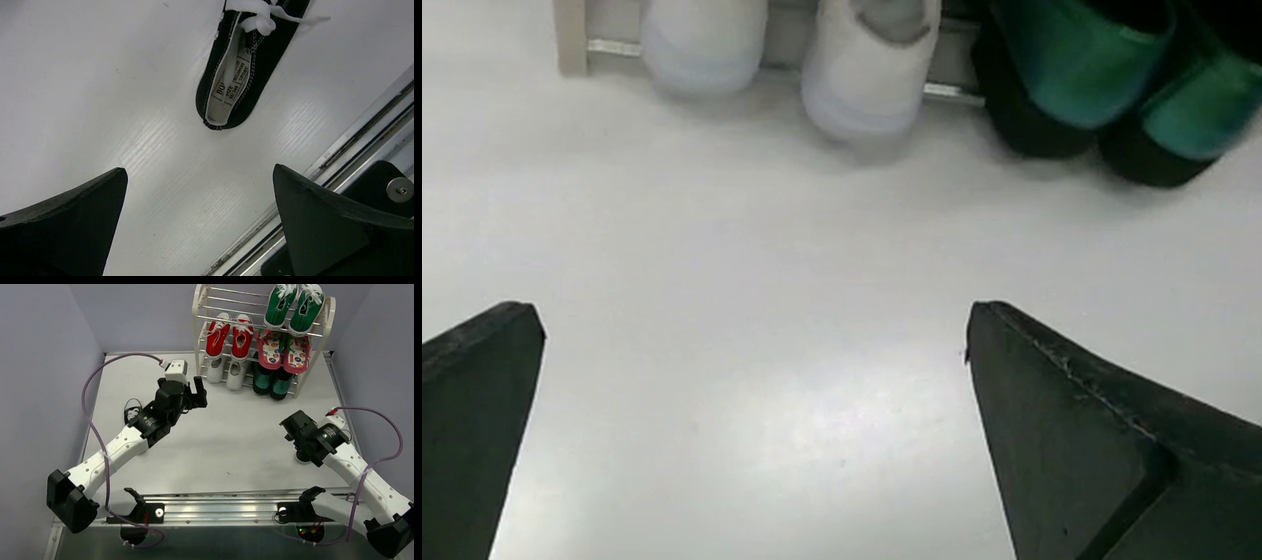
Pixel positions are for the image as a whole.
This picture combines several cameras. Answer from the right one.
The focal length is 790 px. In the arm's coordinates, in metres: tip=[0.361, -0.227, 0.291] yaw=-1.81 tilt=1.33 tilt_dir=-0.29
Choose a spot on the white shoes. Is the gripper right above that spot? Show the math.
White shoes: pixel (863, 71)
Going straight down, the gripper lands at: (649, 490)
Offset right in the image ≈ 0.090 m
Offset up in the image ≈ 0.200 m
Image right, in the arm's axes = (cos(yaw), sin(yaw)) = (cos(-1.81), sin(-1.81)) = (-0.237, -0.972)
Image up, in the arm's axes = (-sin(yaw), cos(yaw)) = (0.972, -0.237)
Move = offset right × image right + offset up × image up = 0.090 × (-0.237, -0.972) + 0.200 × (0.972, -0.237) = (0.173, -0.135) m
New position = tip + move = (0.361, -0.227) + (0.173, -0.135) = (0.534, -0.362) m
Distance to move = √(0.173² + (-0.135)²) = 0.219 m
Lined up (within 0.02 m)? 0.219 ≥ 0.02, so no
